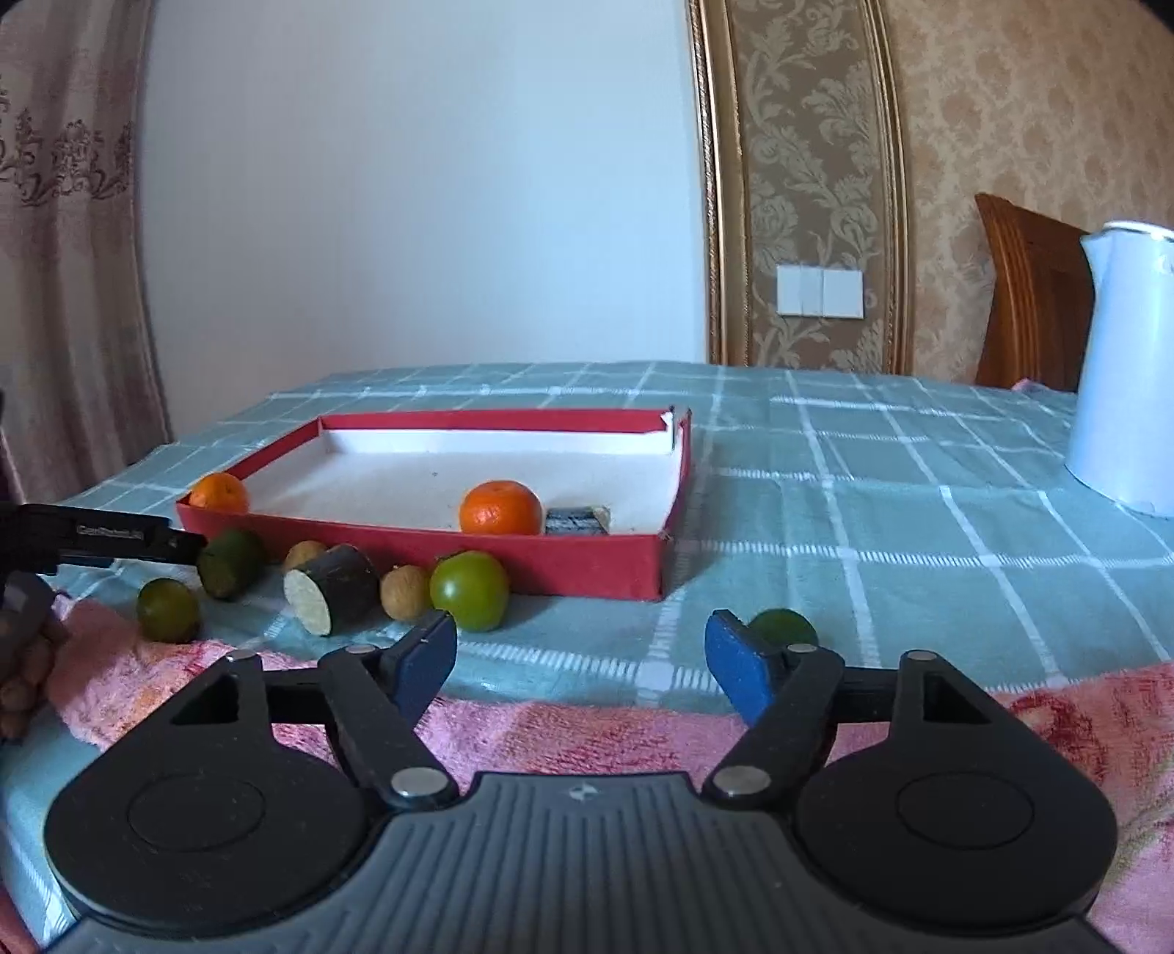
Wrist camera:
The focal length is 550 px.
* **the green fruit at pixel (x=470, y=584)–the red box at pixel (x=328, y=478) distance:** 9 in
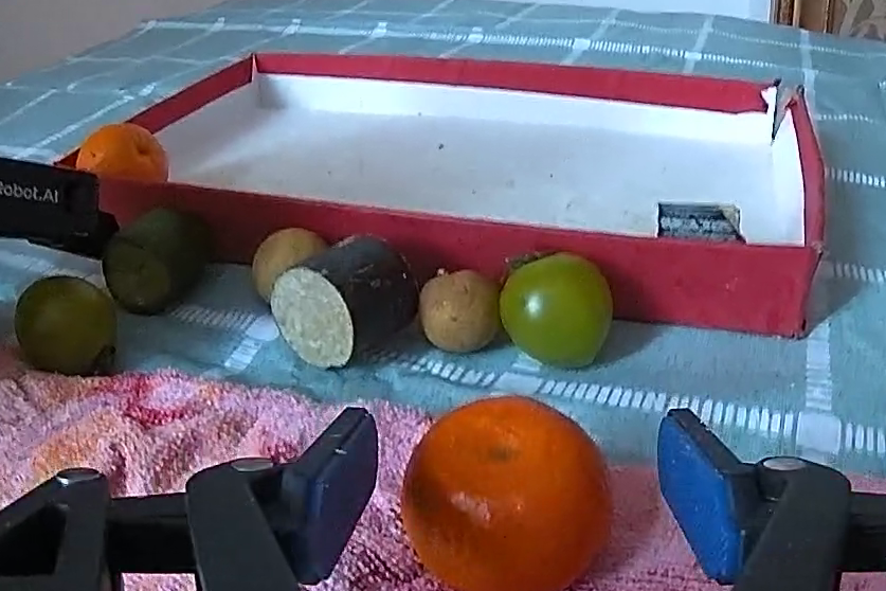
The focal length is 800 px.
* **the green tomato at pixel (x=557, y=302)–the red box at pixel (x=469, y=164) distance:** 6 in
